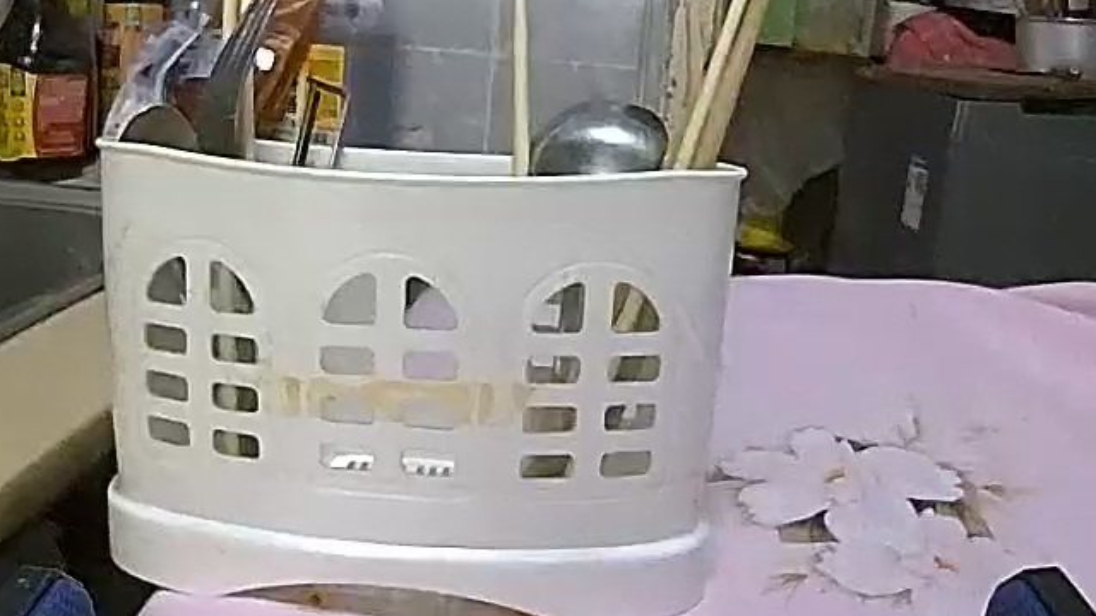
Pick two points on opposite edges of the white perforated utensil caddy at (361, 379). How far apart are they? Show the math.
Physical size ~ 17.7 cm
Edges: (110, 363), (717, 403)
Apparent size = sqrt((717 - 110)**2 + (403 - 363)**2) = 608 px
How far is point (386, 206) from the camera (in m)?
0.27
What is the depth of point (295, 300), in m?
0.27
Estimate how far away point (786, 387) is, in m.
0.49
